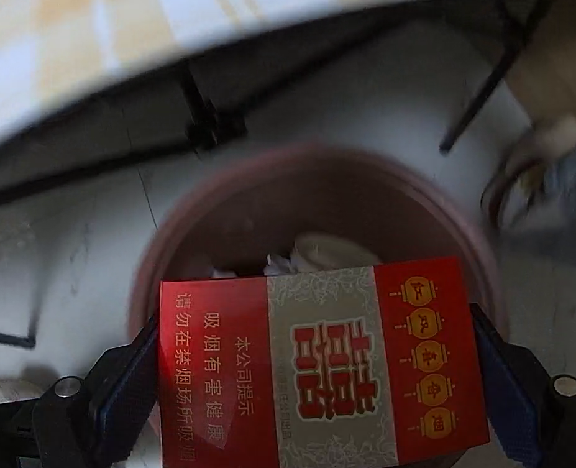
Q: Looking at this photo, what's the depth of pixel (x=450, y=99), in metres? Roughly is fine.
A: It's about 0.71 m away.
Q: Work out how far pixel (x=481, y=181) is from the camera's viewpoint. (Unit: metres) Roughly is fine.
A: The camera is 0.66 m from pixel (x=481, y=181).
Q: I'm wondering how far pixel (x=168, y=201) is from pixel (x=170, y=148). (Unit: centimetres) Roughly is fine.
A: That's roughly 34 cm.
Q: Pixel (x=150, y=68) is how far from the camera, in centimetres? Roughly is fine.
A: That's 11 cm.
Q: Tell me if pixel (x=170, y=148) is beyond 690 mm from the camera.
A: No.
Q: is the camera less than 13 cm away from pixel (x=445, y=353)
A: Yes.
